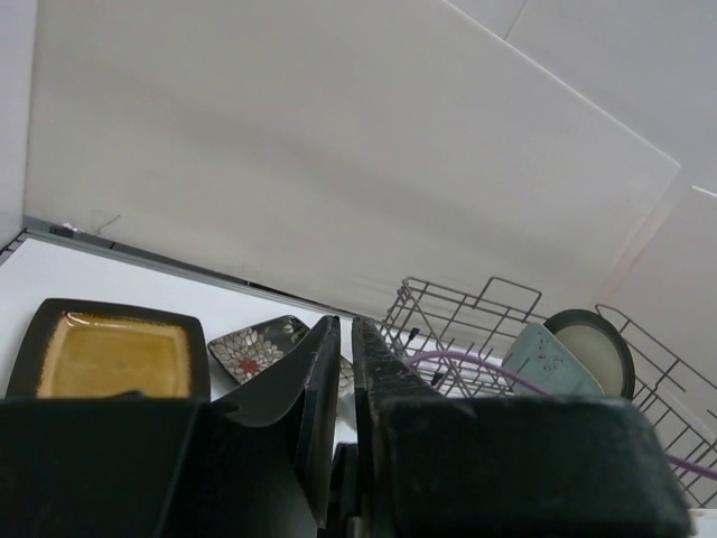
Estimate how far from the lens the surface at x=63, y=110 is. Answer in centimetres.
62.4 centimetres
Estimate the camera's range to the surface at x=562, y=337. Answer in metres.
0.787 metres
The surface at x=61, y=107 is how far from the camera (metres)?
0.620 metres
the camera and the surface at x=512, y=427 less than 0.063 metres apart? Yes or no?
Yes
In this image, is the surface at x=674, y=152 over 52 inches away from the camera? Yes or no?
No
